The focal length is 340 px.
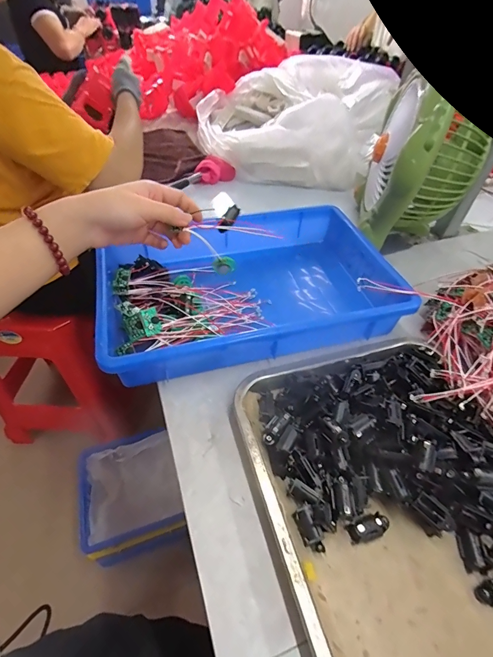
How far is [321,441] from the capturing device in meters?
0.304

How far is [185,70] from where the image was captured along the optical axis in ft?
3.670

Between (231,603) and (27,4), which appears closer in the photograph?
(231,603)

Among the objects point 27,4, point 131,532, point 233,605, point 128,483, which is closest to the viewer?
point 233,605

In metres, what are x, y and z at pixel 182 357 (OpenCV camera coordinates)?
(-0.067, 0.030, 0.354)

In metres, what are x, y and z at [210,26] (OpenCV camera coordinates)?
(-0.125, -1.035, 1.160)

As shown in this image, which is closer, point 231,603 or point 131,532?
point 231,603

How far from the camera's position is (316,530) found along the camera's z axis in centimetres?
27.5

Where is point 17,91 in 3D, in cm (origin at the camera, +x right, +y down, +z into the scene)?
(-33.7, -34.9, 49.9)

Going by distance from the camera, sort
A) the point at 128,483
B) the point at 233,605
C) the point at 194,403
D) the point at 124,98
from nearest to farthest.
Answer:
the point at 233,605
the point at 194,403
the point at 124,98
the point at 128,483

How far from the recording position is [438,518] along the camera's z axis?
0.902 ft

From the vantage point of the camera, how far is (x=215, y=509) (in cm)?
29.7

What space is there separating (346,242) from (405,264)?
0.116 m

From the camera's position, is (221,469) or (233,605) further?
(221,469)

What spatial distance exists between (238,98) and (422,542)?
1.134 m

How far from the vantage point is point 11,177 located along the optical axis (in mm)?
593

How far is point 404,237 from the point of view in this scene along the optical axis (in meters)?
0.623

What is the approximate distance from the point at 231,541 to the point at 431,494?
0.171m

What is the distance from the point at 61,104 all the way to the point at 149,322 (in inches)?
16.17

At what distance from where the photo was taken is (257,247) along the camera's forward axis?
0.556 metres

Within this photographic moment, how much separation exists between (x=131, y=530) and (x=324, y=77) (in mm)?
1244

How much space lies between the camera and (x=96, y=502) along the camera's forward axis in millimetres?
840

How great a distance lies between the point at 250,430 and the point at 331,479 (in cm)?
8.4
